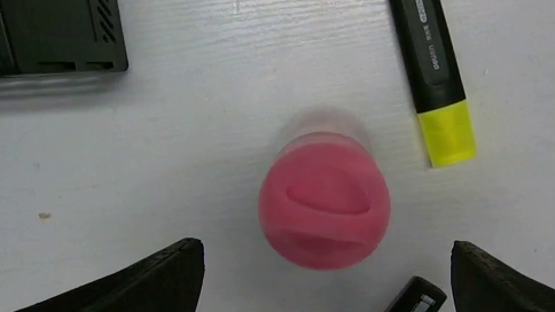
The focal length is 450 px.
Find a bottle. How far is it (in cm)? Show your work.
Location: (325, 196)
Endpoints: (273, 165), (388, 222)
Span in the image = √((388 - 273)² + (222 - 165)²) = 128 px
Physical span ≈ 3.9 cm
Depth = focal length · physical span / span in the image = 450 · 3.9 / 128 = 13.7 cm
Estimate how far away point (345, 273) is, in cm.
28.1
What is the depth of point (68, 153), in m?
0.25
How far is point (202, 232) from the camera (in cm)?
26.9
